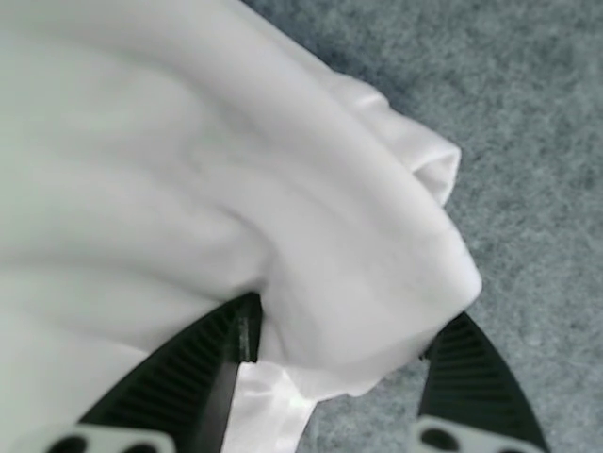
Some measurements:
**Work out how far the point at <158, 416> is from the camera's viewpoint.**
8.3 cm.

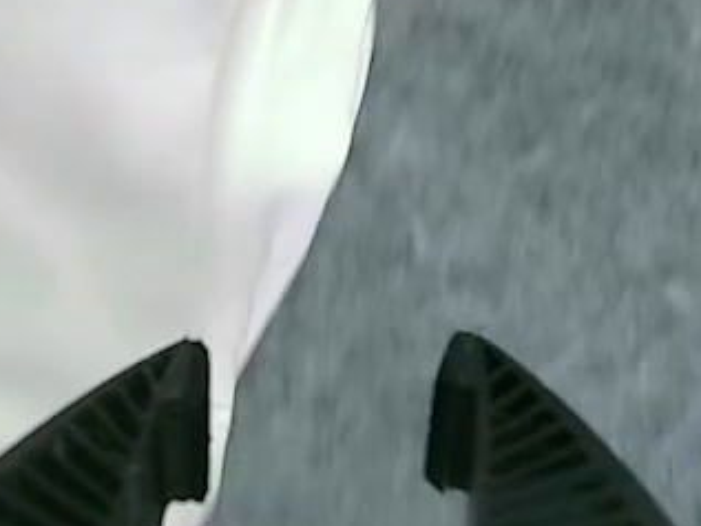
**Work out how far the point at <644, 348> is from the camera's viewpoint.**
19.0 cm.

